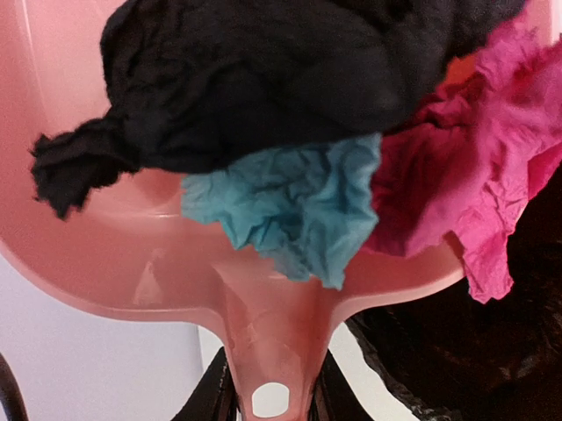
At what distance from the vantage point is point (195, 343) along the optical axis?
0.622 metres

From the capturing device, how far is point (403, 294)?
63mm

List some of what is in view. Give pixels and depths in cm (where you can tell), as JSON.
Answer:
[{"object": "handle", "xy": [271, 351], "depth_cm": 7.1}, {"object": "black liner", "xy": [492, 351]}]

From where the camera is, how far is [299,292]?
69 millimetres

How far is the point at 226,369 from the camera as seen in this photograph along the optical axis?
0.064 m

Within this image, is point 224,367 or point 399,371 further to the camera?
point 399,371

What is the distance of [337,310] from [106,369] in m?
0.553

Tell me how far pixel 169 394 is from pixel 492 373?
58.8 centimetres

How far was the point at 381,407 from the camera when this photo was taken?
335 mm

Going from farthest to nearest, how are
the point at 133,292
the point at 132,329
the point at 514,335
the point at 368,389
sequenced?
the point at 132,329, the point at 368,389, the point at 514,335, the point at 133,292

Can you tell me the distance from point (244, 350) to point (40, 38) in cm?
9.5

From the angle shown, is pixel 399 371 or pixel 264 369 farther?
pixel 399 371

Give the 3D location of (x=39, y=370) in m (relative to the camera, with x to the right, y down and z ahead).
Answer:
(-0.365, 0.258, 0.317)

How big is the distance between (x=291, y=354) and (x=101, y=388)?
0.520 metres

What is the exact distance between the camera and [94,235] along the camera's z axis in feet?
0.223

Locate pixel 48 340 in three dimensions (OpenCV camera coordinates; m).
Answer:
(-0.371, 0.225, 0.365)

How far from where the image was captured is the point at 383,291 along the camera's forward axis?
0.205ft

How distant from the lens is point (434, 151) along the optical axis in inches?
2.19
